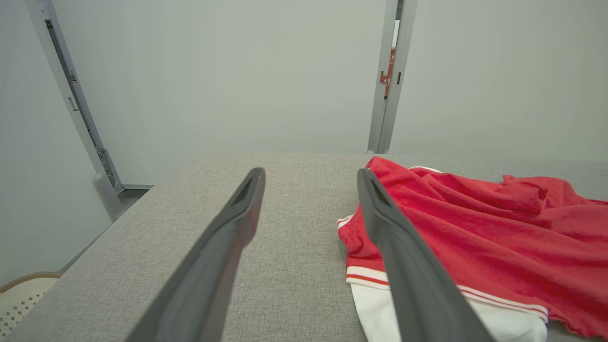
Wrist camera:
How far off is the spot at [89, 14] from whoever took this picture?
64 cm, roughly.
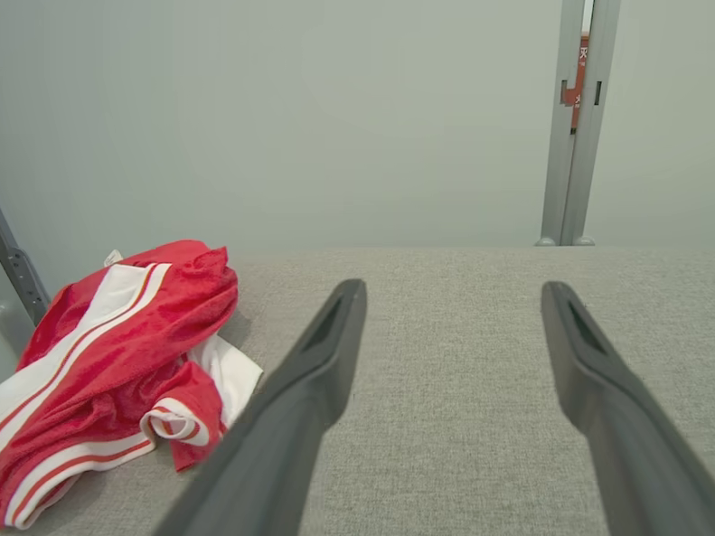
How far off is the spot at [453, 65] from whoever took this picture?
64 cm, roughly.
